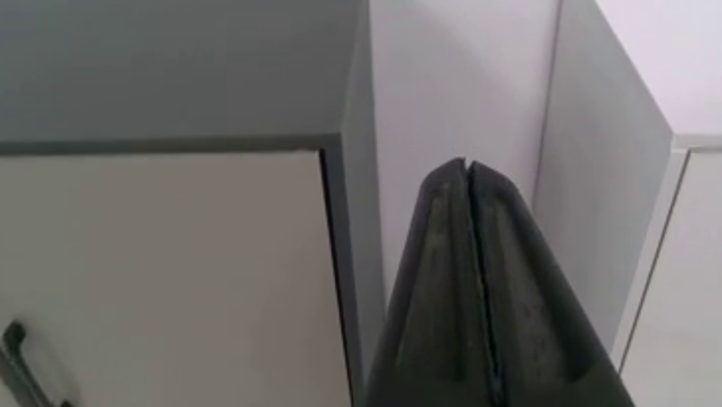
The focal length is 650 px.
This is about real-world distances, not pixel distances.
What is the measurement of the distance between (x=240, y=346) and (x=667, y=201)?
0.942 ft

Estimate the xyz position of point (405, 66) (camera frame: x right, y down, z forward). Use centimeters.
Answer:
(4.3, -12.8, 62.4)

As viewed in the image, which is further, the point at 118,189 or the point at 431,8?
the point at 431,8

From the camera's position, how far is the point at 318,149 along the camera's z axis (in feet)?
1.16

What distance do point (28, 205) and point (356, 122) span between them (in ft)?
0.64

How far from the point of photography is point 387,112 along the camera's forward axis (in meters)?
0.66

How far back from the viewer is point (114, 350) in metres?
0.47

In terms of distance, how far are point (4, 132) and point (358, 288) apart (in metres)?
0.22

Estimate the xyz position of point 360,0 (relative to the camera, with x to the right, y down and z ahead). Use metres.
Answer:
(0.000, -0.147, 0.490)

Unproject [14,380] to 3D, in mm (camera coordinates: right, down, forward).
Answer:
(-248, 128, 501)

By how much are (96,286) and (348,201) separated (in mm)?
174

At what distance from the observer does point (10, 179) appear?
381 millimetres

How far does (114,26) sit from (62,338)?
0.707 feet

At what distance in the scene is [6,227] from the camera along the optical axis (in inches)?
15.91

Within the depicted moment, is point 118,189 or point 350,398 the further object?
point 350,398

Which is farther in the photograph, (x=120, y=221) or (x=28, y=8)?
(x=28, y=8)

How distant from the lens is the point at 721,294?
0.41 m

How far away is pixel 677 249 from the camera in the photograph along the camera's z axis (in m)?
0.38

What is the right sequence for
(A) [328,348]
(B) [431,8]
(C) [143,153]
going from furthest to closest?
(B) [431,8]
(A) [328,348]
(C) [143,153]

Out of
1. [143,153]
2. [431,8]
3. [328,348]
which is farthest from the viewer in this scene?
[431,8]

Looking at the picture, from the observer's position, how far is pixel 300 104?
374 mm

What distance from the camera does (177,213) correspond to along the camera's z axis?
15.15 inches

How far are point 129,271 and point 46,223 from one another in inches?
2.11
